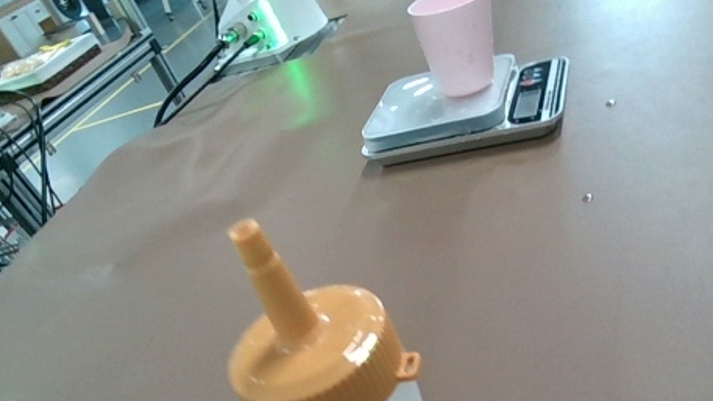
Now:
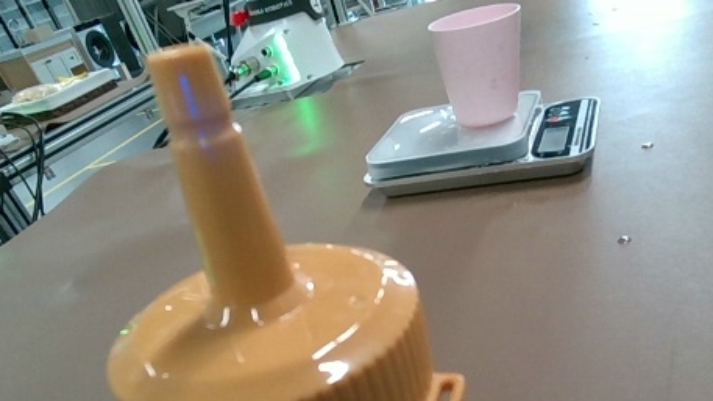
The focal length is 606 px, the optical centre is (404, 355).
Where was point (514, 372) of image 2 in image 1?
[499, 318]
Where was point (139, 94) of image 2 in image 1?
[124, 58]
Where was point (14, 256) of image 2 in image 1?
[51, 242]
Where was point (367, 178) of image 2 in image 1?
[364, 150]
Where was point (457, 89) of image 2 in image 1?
[438, 64]
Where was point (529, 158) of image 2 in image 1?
[506, 124]
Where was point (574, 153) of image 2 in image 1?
[545, 118]
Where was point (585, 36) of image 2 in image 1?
out of view
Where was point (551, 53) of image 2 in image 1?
[526, 2]
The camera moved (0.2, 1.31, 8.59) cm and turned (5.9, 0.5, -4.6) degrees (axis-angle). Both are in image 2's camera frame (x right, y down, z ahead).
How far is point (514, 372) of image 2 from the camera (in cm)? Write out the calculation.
Match in image 1: (499, 318)
Lens distortion: small
With the camera's turn undone = (499, 318) rotated by (-5.9, -0.5, 4.6) degrees = (494, 388)
Parallax in x = 494 − 514 = -20 px
Pixels from centre = 494 − 404 = 90 px
Depth = (focal length × move right − pixels from centre × move ahead) / parallax = (606 × 0.2 − 90 × 8.59) / (-20) = (121.2 − 773.1) / (-20) = -651.9 / (-20) = 32.6 cm
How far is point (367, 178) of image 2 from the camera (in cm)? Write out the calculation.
Match in image 1: (364, 150)
Lens distortion: small
With the camera's turn undone = (364, 150) rotated by (-5.9, -0.5, 4.6) degrees = (374, 215)
Parallax in y = 215 − 178 = 37 px
Pixels from centre = 215 − 355 = -140 px
Depth = (focal length × move down − pixels from centre × move ahead) / parallax = (606 × 1.31 − (-140) × 8.59) / 37 = (793.86 − (-1202.6)) / 37 = 1996.46 / 37 = 54.0 cm
